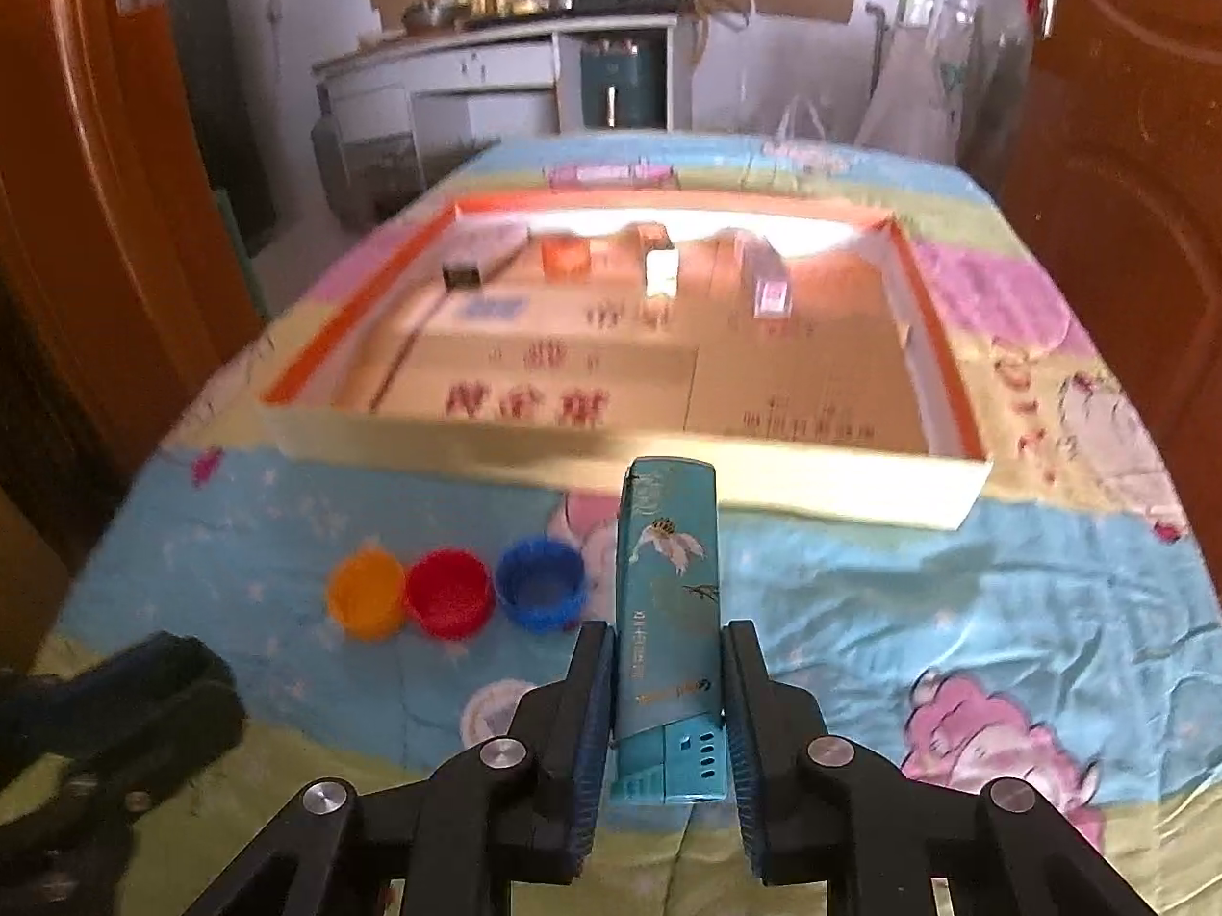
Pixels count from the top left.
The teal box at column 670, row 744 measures 2.1cm across.
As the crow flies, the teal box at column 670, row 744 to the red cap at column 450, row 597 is 10.9cm.
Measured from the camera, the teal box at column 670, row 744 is 10.8cm away.
